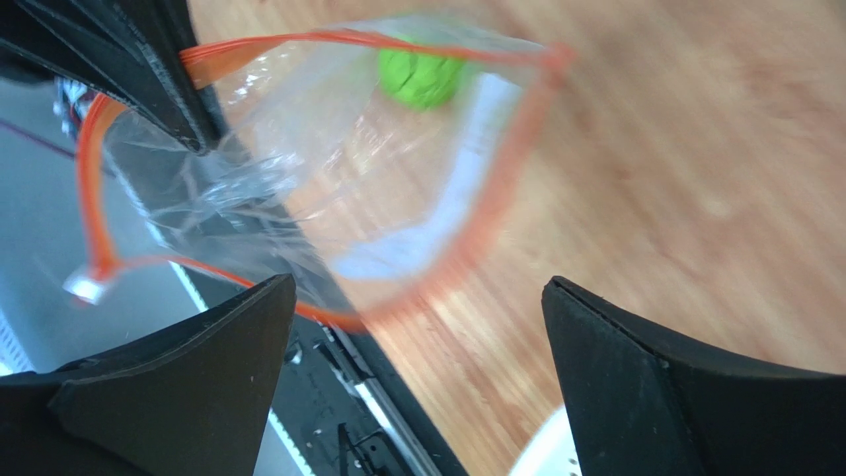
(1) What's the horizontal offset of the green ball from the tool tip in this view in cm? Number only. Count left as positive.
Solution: -0.1
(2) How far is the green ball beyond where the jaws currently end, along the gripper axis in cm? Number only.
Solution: 23.8
